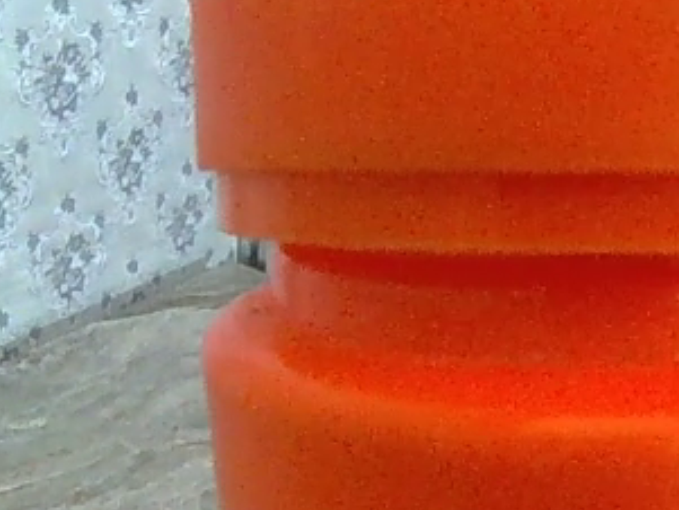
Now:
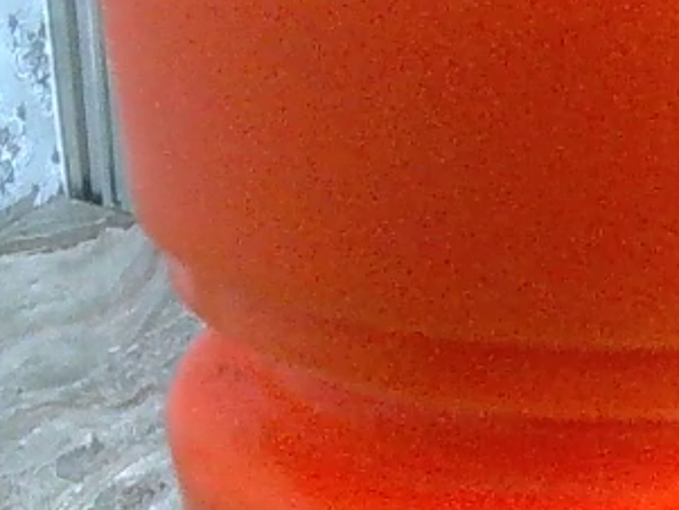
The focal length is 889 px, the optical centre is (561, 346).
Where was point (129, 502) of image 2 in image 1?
out of view
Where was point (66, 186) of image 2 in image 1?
[236, 252]
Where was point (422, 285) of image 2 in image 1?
moved
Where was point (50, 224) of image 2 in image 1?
[219, 284]
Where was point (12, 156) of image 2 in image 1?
[195, 221]
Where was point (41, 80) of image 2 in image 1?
hidden
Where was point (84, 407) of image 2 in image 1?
hidden
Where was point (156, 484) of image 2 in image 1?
out of view
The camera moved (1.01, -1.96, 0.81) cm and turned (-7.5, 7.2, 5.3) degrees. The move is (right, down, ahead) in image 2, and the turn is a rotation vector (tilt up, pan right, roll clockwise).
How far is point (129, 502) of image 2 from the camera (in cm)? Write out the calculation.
Match in image 1: out of view, so can't triangulate
Depth by eye ~ 44.9 cm
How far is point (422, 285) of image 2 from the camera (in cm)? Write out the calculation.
Match in image 1: it moved, so can't triangulate
Depth by eye ~ 4.3 cm
